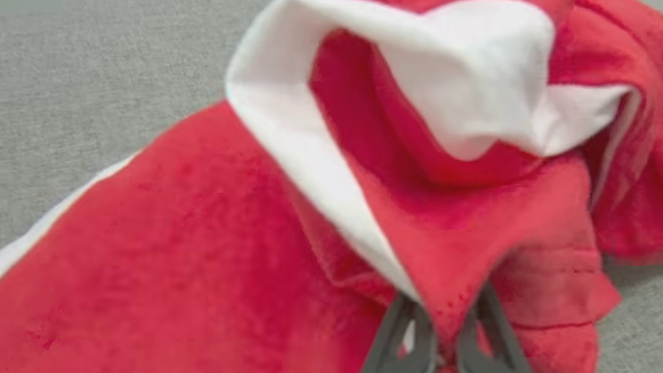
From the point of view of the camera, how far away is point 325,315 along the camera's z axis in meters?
0.150

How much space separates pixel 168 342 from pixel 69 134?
0.101 m

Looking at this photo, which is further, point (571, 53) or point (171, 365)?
point (171, 365)

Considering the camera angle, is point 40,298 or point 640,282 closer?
point 40,298

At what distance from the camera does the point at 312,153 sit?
0.106m

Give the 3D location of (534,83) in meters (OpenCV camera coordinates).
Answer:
(0.039, -0.020, 0.106)

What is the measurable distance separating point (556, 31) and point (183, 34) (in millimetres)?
197

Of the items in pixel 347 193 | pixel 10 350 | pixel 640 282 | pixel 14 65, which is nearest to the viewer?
pixel 347 193

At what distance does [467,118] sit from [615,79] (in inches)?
1.53

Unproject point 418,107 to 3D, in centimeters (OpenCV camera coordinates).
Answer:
(1.6, -1.5, 10.7)

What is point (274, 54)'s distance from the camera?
11.2cm

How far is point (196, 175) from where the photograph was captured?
173 mm

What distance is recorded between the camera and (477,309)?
0.091 m

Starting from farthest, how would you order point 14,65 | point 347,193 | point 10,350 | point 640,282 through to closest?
1. point 14,65
2. point 640,282
3. point 10,350
4. point 347,193

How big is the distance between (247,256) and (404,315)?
3.10 inches

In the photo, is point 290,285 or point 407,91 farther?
point 290,285

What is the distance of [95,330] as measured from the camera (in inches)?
5.75

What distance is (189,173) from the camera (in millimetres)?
174

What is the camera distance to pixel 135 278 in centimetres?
15.4

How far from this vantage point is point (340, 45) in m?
0.111

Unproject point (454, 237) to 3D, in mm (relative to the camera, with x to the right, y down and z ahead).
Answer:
(23, 9, 101)

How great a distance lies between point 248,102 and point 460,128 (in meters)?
0.040

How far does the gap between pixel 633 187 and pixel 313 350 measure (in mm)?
96
